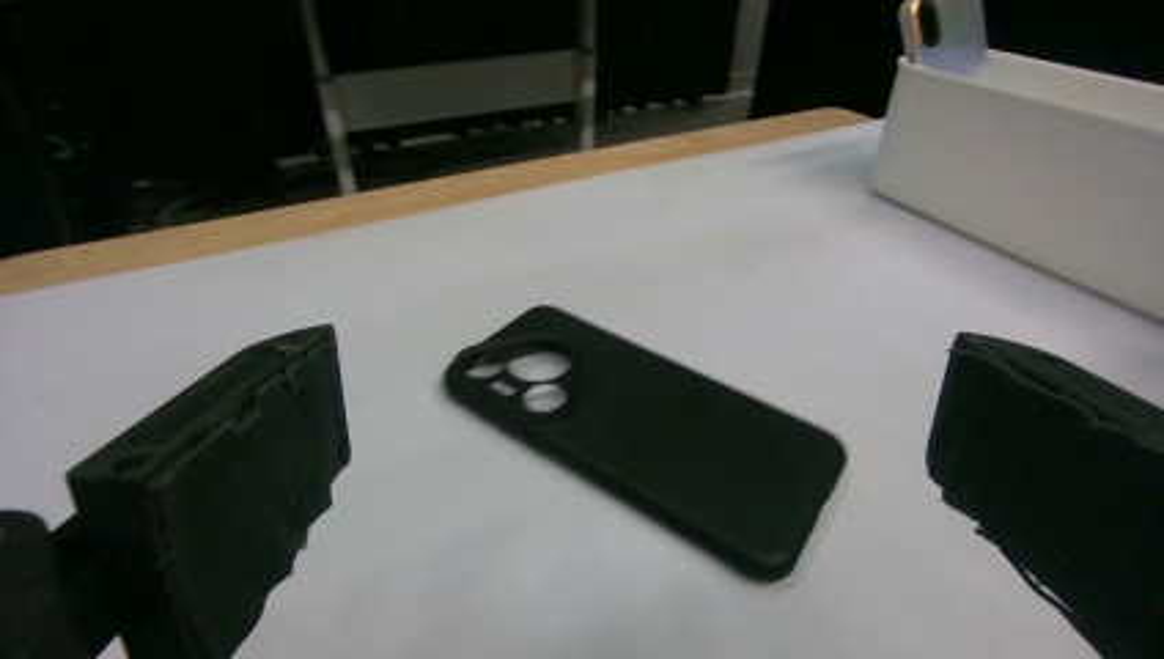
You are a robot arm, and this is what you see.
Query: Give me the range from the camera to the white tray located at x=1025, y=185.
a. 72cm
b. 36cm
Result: b
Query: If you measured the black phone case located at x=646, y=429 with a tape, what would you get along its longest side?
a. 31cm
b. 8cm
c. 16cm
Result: c
